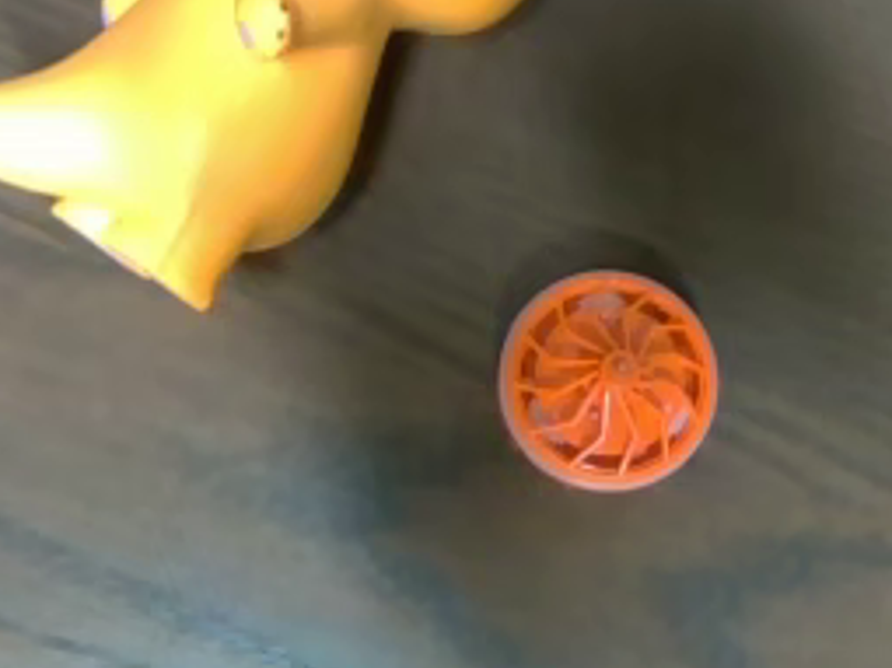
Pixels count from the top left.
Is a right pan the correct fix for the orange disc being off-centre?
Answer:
Yes.
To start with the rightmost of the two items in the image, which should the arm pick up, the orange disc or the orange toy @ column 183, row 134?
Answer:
The orange disc.
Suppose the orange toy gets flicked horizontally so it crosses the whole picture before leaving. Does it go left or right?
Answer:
Right.
